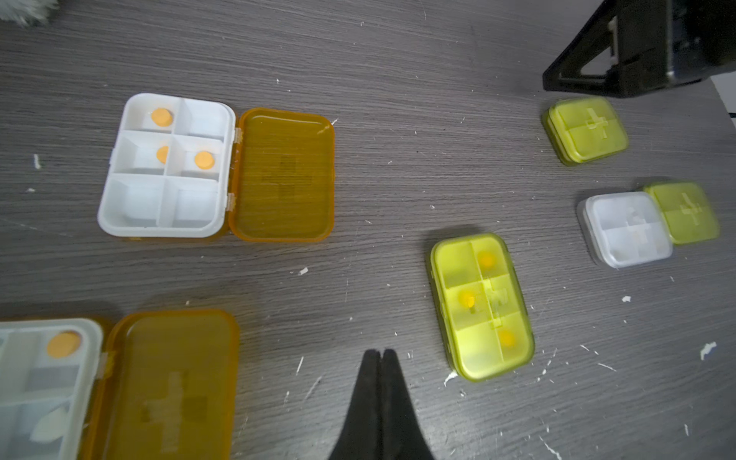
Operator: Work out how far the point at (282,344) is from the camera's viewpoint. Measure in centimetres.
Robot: 17.0 cm
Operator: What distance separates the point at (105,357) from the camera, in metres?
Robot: 0.138 m
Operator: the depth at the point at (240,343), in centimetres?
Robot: 16.3 cm
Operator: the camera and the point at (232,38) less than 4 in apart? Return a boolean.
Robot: false
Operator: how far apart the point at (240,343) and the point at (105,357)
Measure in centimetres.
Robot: 6.5 cm
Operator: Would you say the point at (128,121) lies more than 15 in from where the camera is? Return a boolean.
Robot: false
